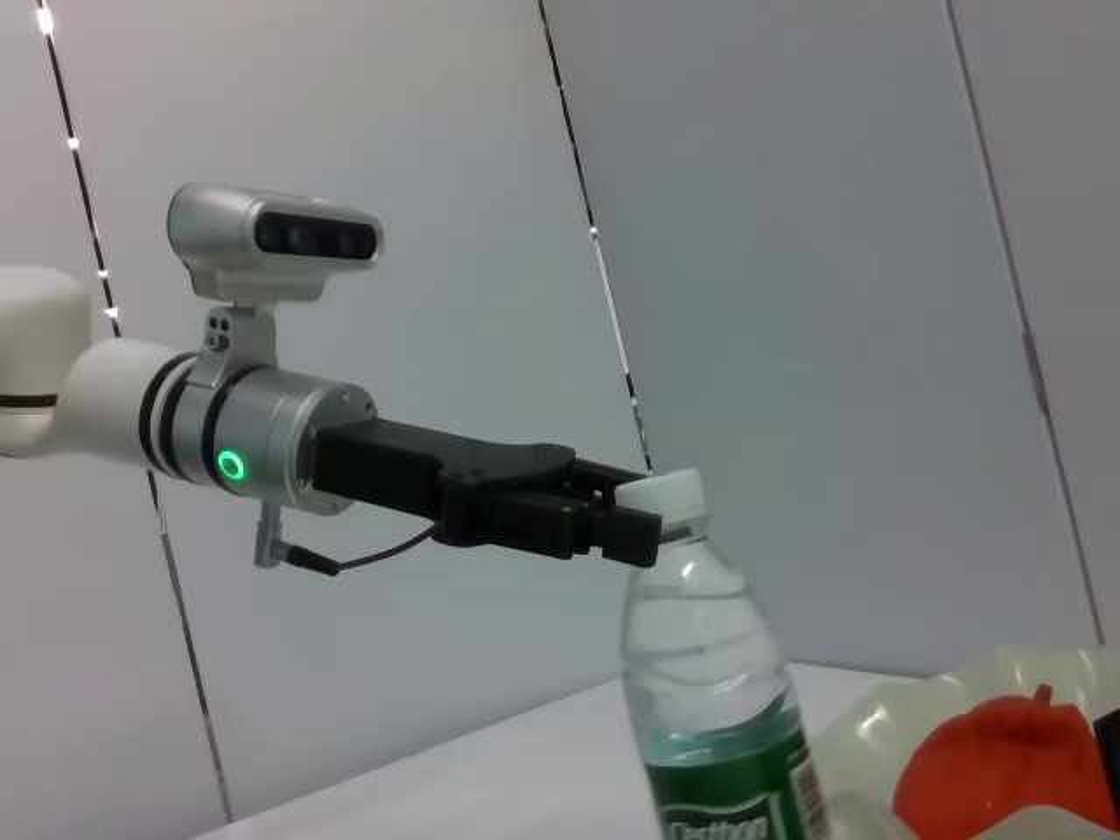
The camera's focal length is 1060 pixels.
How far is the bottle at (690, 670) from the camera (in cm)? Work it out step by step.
Physical size ≈ 5.7 cm
Edges: (625, 687), (778, 648)
Size in pixels = √((778 - 625)² + (687 - 648)²) = 158 px
Distance from the camera = focal length × physical size / size in pixels = 1060 × 5.7 / 158 = 38.2 cm
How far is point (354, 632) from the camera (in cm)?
82.5
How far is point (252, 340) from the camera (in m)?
0.436
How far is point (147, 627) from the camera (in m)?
0.770
